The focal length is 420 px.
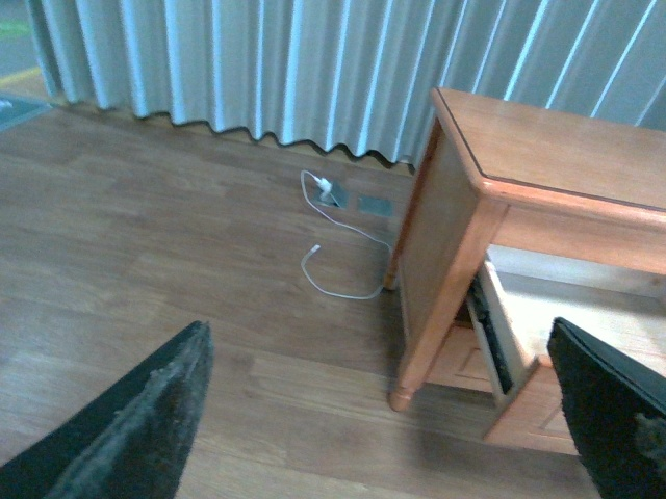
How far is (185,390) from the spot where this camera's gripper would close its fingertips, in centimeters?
4.5

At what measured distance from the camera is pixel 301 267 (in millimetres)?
1099

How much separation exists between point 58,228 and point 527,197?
1.100m

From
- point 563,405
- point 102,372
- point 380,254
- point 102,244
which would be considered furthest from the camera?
point 380,254

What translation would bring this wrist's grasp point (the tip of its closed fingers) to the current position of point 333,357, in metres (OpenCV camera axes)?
(-0.008, 0.196, 0.777)

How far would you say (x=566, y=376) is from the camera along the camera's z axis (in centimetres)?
9.2

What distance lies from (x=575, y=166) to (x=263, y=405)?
0.636 meters

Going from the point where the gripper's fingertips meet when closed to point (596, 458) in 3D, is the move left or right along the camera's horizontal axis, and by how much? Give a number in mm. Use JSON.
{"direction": "right", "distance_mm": 43}

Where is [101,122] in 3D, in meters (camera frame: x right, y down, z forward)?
(-0.889, -0.516, 1.584)

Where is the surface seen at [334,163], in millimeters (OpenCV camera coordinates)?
(8, -362, 1630)

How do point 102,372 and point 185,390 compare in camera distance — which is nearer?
point 185,390

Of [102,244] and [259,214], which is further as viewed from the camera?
[259,214]

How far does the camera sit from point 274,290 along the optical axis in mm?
1013

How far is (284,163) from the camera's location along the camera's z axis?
5.120ft

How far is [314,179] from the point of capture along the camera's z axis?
1.431 metres

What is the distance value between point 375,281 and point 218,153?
824 millimetres

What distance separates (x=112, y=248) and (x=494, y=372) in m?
0.935

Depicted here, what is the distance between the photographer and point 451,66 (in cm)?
140.8

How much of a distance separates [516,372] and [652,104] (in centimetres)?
143.4

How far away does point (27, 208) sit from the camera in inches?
43.53

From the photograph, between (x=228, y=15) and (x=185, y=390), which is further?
(x=228, y=15)

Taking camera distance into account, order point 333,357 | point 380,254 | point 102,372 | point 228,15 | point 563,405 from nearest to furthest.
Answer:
point 563,405, point 102,372, point 333,357, point 380,254, point 228,15

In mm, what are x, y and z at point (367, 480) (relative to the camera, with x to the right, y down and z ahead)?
(59, 373, 683)

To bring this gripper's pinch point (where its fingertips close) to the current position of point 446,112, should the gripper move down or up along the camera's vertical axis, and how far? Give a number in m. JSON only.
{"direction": "up", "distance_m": 0.249}

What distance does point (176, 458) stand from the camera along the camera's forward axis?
0.271 feet

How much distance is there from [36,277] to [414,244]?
32.98 inches

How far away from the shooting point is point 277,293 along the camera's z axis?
3.298 ft
